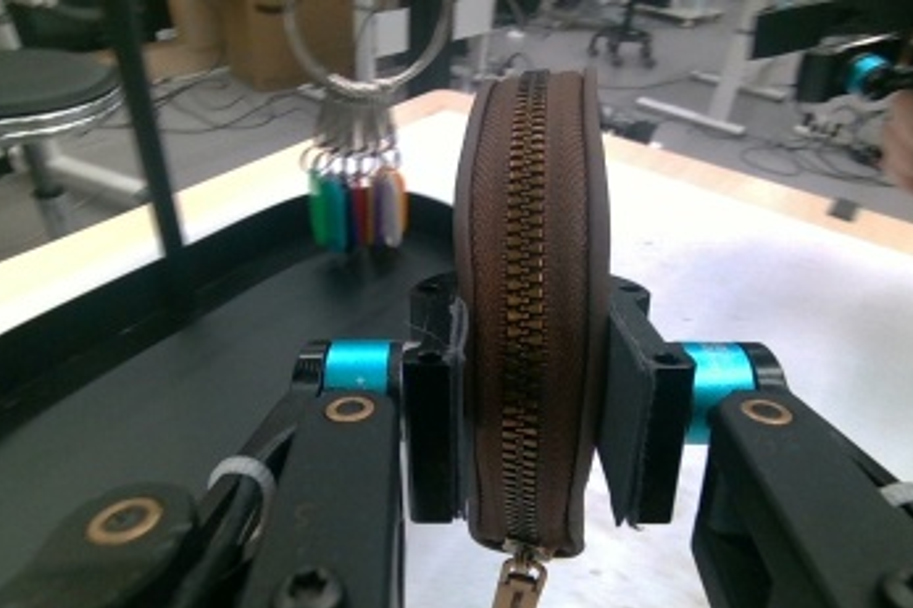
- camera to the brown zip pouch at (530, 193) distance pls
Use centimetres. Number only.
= 8.9
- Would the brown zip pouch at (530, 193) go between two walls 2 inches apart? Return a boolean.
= true
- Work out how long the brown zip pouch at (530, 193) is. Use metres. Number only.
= 0.088
